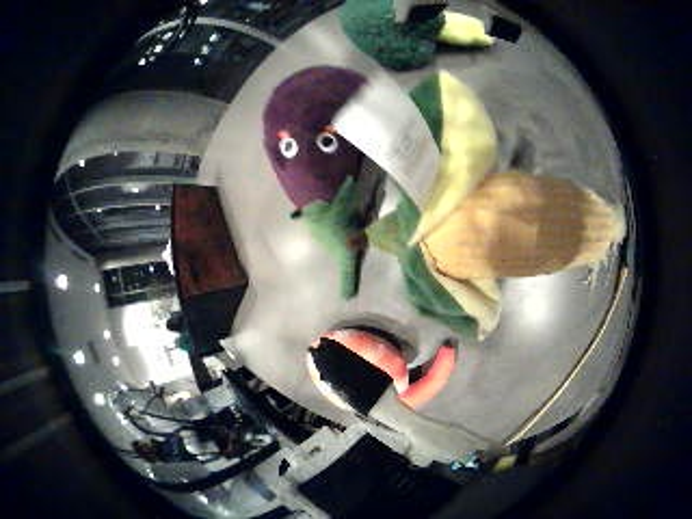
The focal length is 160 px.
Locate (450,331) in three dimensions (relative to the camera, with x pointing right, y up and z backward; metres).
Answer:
(0.090, -0.065, -0.114)

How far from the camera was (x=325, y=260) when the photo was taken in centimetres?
18.1

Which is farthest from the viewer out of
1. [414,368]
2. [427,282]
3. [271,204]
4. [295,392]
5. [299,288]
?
[295,392]

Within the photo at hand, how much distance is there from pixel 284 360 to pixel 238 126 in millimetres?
577

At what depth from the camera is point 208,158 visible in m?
0.489

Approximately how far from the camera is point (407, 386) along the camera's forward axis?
0.116 metres

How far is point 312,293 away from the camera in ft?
0.650

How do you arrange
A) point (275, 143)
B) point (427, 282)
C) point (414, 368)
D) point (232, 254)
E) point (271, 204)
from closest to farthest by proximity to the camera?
point (427, 282) < point (275, 143) < point (414, 368) < point (271, 204) < point (232, 254)

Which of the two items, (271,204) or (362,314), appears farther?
(271,204)

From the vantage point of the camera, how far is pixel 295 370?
24.7cm

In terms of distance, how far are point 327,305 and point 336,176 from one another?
0.141 m

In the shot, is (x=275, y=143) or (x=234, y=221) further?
(x=234, y=221)

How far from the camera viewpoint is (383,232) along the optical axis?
3.73 inches

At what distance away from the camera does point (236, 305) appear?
0.339 metres

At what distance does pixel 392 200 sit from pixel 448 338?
0.130 meters

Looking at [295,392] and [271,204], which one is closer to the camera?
[271,204]

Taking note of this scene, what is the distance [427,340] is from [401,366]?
0.034 metres

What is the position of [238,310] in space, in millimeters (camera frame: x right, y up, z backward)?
(-269, -140, -360)

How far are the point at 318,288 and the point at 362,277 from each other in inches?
2.40

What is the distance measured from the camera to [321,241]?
14.2cm

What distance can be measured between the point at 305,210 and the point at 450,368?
0.578 feet

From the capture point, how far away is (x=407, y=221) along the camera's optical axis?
0.078 metres

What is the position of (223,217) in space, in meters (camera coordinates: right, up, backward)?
(-0.312, 0.100, -0.357)
